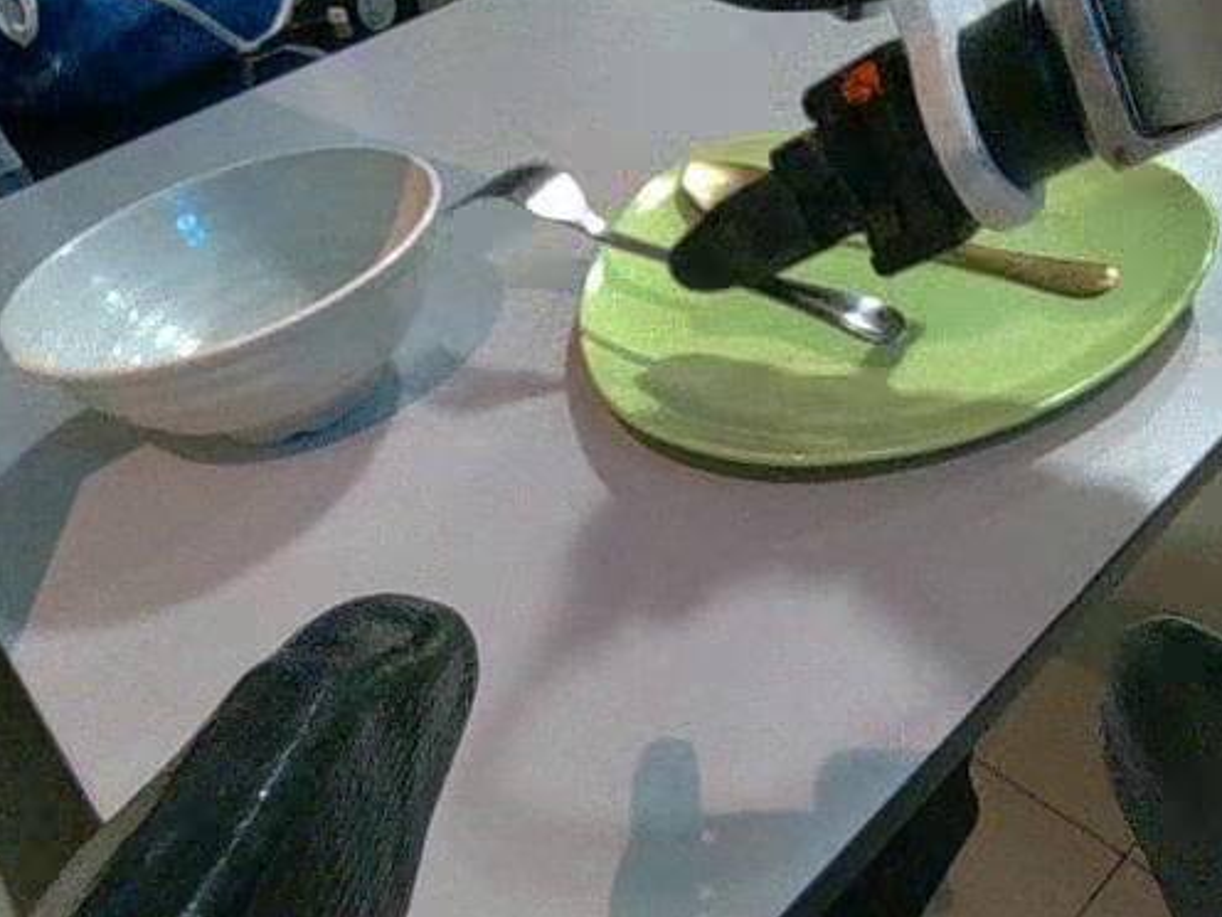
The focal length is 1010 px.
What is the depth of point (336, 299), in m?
0.31
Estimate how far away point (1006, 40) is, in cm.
24.4
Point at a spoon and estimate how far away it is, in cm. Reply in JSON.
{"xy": [1053, 279], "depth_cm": 34.8}
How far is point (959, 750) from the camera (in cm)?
24.9
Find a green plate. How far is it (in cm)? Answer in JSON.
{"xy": [730, 378], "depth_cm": 34.3}
